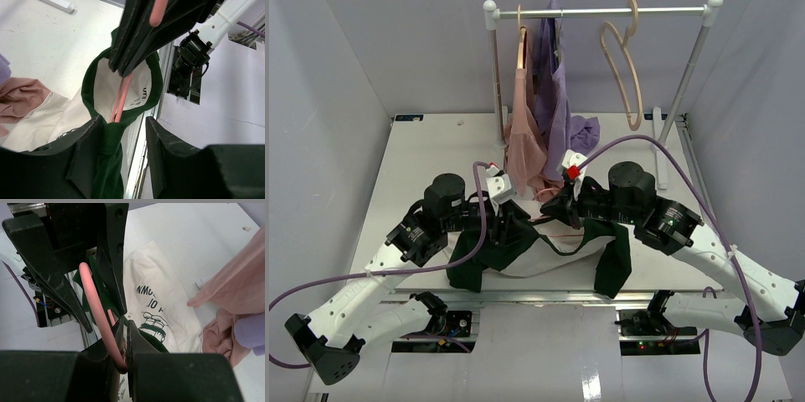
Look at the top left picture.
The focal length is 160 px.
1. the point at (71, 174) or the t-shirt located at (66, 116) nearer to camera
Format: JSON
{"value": "point at (71, 174)"}
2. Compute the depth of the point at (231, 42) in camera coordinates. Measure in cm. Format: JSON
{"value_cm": 67.4}
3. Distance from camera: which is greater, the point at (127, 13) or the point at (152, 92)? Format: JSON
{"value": "point at (152, 92)"}
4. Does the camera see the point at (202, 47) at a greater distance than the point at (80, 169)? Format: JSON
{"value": true}
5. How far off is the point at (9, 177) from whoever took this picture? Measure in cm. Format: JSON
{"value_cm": 4.2}
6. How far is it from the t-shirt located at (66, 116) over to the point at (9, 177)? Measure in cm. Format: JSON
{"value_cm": 40.0}
